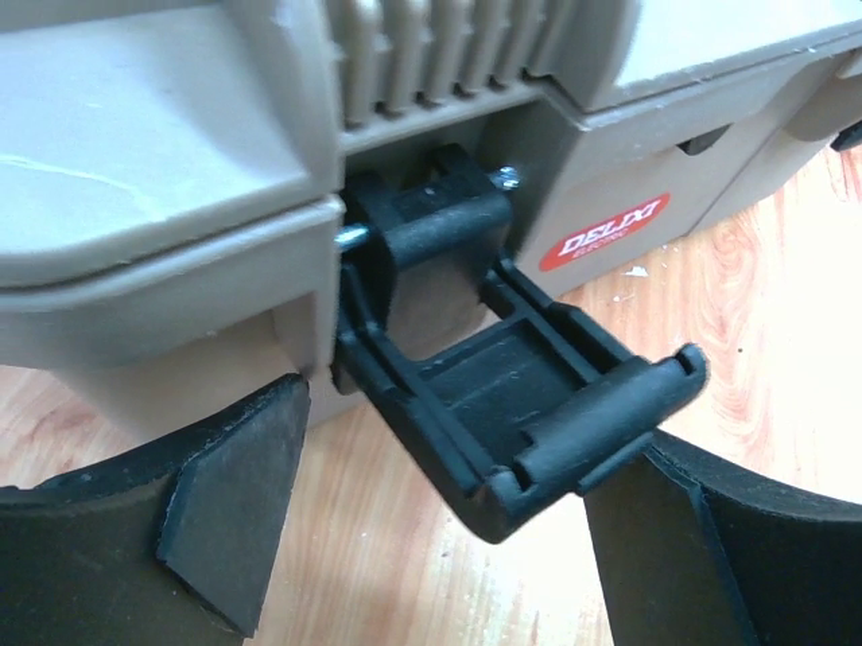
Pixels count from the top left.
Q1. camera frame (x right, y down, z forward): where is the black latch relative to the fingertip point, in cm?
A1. (1.8, -0.5, -4.3)

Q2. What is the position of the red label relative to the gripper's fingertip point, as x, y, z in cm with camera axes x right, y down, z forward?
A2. (7.6, -6.2, 8.3)

